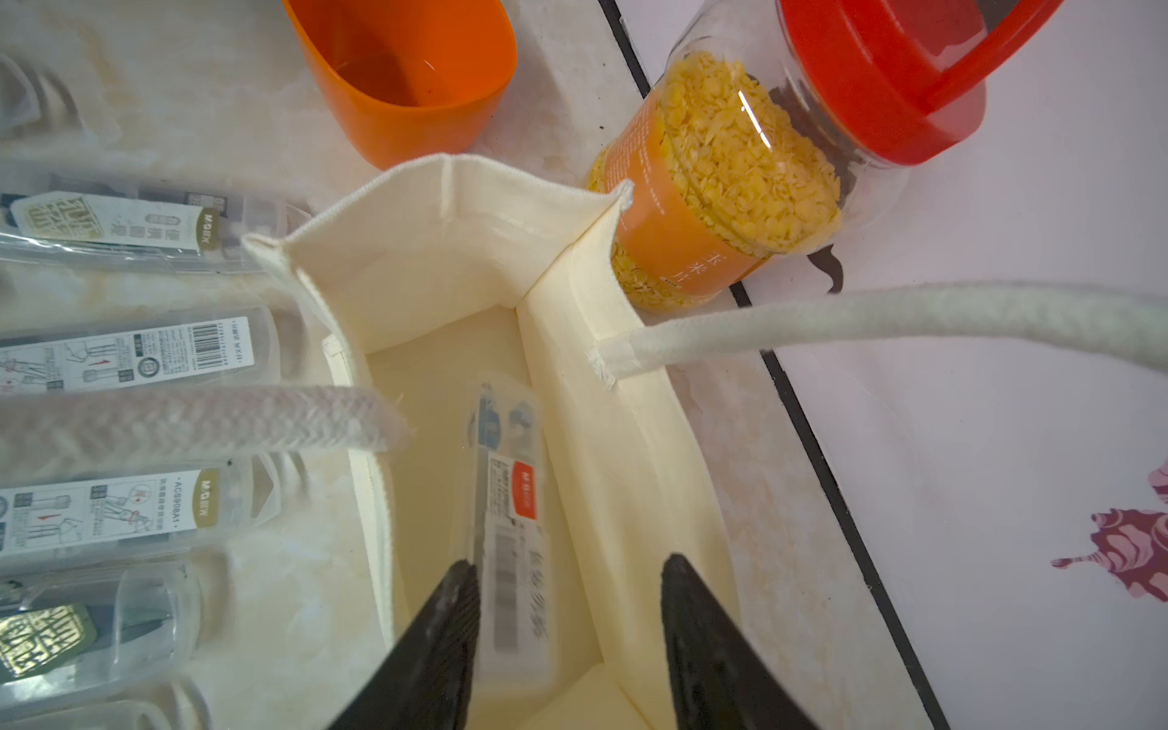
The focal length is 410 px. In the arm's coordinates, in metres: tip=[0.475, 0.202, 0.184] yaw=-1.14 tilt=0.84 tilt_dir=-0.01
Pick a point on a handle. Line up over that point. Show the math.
Handle: at (1007, 34)
Where the gripper would land: (448, 519)
Gap right in the picture ≈ 0.131 m
Gap up in the picture ≈ 0.158 m
Picture right, in the arm's axes = (cos(yaw), sin(yaw)) = (cos(-1.14), sin(-1.14)) = (0.418, -0.909)
Picture up, in the arm's axes = (-sin(yaw), cos(yaw)) = (0.909, 0.418)
Move = gap right · picture right + gap up · picture up = 0.131 · (0.418, -0.909) + 0.158 · (0.909, 0.418) = (0.198, -0.053) m
Goal = tip + move = (0.475, 0.202) + (0.198, -0.053) = (0.673, 0.149) m
Distance to move = √(0.198² + (-0.053)²) = 0.205 m
Lined up before the move (within 0.02 m)? 0.205 ≥ 0.02, so no
